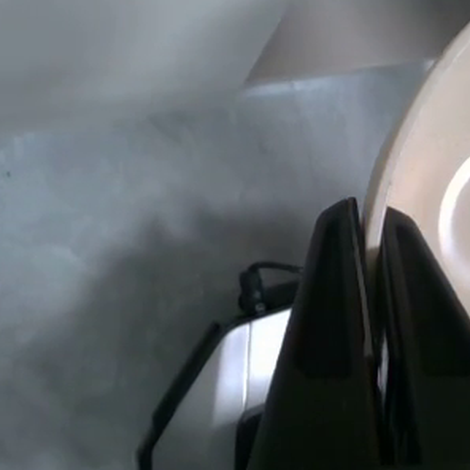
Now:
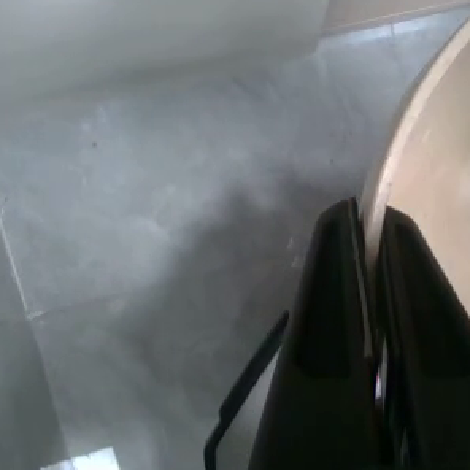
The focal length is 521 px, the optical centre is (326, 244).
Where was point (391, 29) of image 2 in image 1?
[292, 86]
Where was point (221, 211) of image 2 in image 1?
[137, 241]
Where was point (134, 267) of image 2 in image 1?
[45, 296]
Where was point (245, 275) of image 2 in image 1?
[159, 302]
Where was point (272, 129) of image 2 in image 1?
[187, 166]
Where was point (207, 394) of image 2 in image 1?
[119, 422]
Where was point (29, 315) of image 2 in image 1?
out of view
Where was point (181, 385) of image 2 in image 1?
[92, 414]
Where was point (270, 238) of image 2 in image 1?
[185, 267]
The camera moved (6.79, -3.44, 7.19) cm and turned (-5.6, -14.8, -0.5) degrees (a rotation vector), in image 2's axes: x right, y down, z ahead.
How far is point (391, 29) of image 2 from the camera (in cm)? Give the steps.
Match in image 1: (292, 86)
Lens distortion: small
Without the rotation = (292, 86) rotated by (5.6, 14.8, 0.5) degrees = (431, 25)
Shift in x = 431 - 391 = 40 px
Pixels from centre = 431 - 326 = 105 px
Depth = (focal length * move right - pixels from centre * move ahead) / shift = (521 * 6.79 - 105 * 7.19) / 40 = (3537.59 - 754.95) / 40 = 2782.64 / 40 = 69.6 cm
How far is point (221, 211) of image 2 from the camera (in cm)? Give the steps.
Match in image 1: (137, 241)
Lens distortion: small
Without the rotation = (137, 241) rotated by (5.6, 14.8, 0.5) degrees = (279, 190)
Shift in x = 279 - 221 = 58 px
Pixels from centre = 279 - 326 = -47 px
Depth = (focal length * move right - pixels from centre * move ahead) / shift = (521 * 6.79 - (-47) * 7.19) / 58 = (3537.59 - (-337.93)) / 58 = 3875.52 / 58 = 66.8 cm
